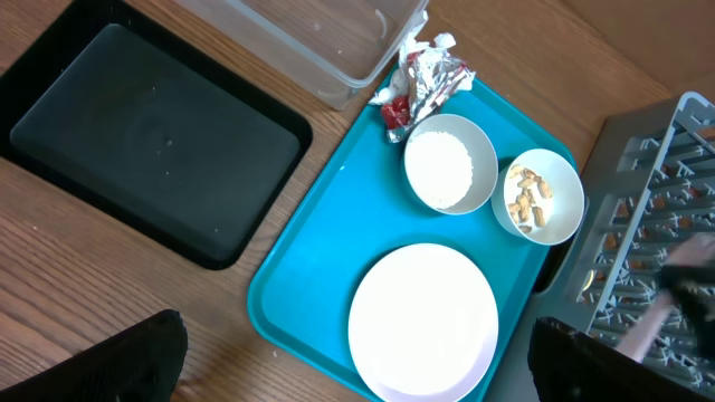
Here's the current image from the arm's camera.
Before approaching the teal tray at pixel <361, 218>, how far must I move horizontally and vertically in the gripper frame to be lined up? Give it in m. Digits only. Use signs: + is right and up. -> 0.003, -0.136
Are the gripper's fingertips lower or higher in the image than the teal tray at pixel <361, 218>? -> lower
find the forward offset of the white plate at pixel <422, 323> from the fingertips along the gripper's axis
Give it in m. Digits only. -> 0.251
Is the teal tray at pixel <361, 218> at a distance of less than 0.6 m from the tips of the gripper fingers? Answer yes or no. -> yes
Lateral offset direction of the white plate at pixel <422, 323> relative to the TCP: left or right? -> right
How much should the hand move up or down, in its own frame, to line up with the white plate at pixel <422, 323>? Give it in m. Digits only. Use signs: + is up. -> -0.245
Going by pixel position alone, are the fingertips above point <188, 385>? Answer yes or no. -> yes
